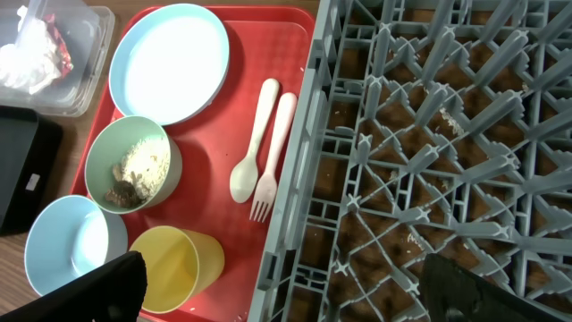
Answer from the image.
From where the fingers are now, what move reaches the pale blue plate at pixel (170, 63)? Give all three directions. Left: 16.5 cm, up: 2.6 cm and forward: 36.3 cm
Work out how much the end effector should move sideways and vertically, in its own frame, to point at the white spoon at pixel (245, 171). Left: 4.7 cm and down: 8.5 cm
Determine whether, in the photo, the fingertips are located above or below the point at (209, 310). Above
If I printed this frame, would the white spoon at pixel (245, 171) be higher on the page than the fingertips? Yes
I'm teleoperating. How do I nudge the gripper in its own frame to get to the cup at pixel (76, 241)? Left: 27.8 cm, down: 18.6 cm and forward: 23.0 cm
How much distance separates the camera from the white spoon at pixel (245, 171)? 34.7 cm
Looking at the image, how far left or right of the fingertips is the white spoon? Left: 4.7 cm
